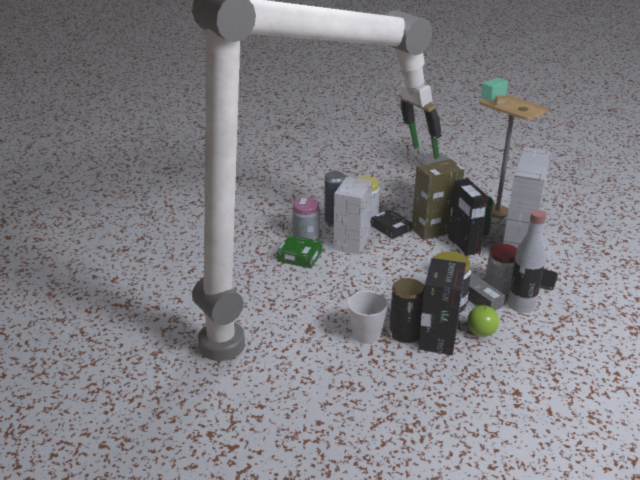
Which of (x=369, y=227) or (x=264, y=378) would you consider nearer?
(x=264, y=378)

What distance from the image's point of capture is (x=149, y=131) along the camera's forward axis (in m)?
2.349

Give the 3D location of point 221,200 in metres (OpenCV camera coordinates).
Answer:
(-0.172, -0.069, 1.268)

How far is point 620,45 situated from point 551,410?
227.1 centimetres

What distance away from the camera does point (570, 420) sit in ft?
4.250

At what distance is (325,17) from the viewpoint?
1247 mm

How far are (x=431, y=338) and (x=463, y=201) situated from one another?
1.325 ft

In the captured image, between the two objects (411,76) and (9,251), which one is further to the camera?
(9,251)

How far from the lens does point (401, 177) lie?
2078 millimetres

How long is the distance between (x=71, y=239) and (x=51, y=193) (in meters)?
0.266

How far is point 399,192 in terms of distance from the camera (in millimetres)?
2003

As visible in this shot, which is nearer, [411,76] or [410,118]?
[411,76]

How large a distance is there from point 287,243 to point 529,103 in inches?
26.62

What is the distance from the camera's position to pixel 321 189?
201.8cm

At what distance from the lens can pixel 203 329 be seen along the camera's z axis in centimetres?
145.5

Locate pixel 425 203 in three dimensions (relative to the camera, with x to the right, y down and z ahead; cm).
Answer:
(25.4, -8.8, 174.4)

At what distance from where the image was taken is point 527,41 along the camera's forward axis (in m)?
3.132

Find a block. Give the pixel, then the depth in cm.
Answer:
(494, 88), 175.1 cm
